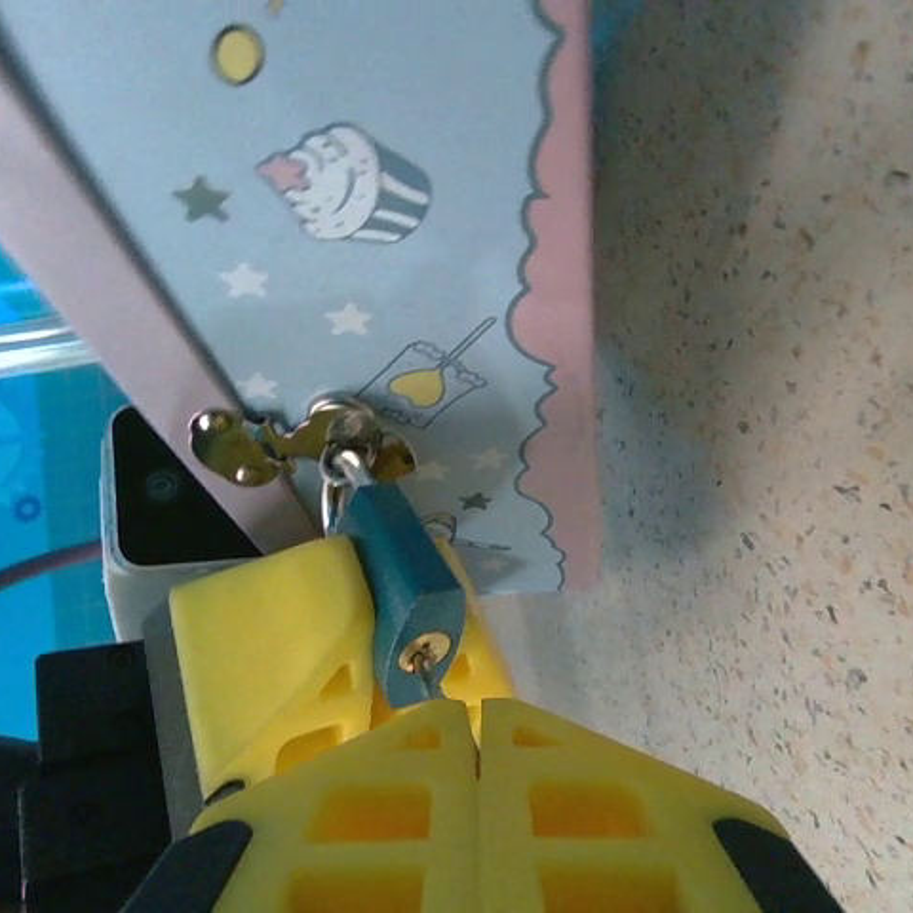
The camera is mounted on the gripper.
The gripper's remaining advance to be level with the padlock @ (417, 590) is 0.5 inches.
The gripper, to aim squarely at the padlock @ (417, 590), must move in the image up.
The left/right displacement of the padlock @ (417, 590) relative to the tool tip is 0.3 inches to the left.
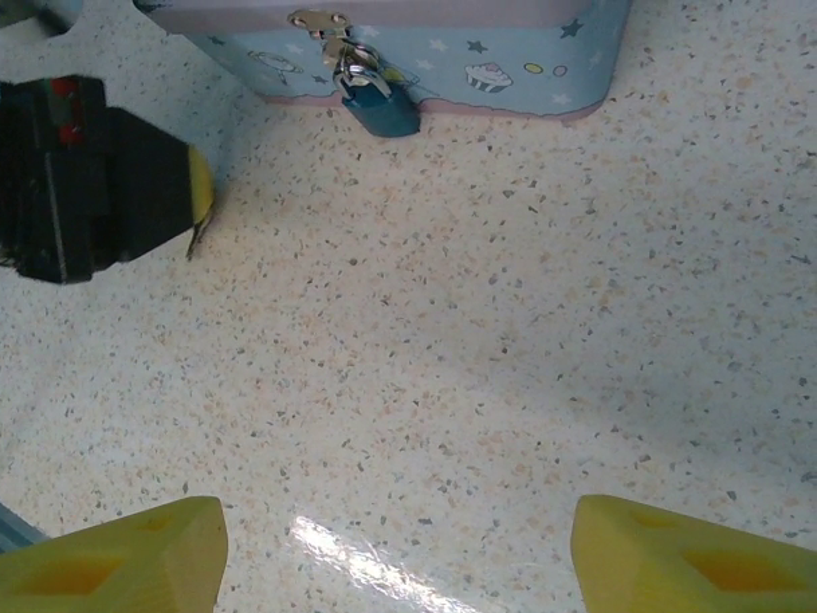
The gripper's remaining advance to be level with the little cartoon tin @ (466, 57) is 5.0 inches.
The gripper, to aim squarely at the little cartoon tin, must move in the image up.
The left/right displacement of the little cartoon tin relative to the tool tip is 0.9 inches to the right.
